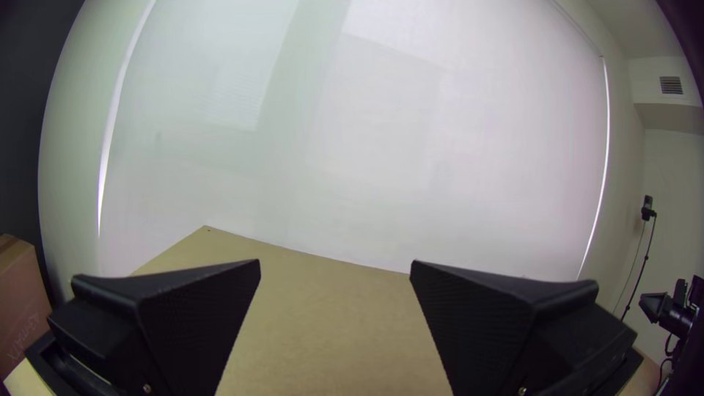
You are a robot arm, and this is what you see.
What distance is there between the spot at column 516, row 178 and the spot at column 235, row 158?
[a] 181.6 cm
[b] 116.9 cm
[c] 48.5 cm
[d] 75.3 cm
[d]
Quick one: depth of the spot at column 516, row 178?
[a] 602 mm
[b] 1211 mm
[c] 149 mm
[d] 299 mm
[a]
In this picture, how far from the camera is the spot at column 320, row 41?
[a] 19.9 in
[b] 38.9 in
[a]
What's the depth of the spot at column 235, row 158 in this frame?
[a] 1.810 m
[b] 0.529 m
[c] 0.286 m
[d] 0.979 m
[b]
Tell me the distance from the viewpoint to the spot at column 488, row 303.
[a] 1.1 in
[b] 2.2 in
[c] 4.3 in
[b]
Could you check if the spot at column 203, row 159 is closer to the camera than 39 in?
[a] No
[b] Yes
[b]
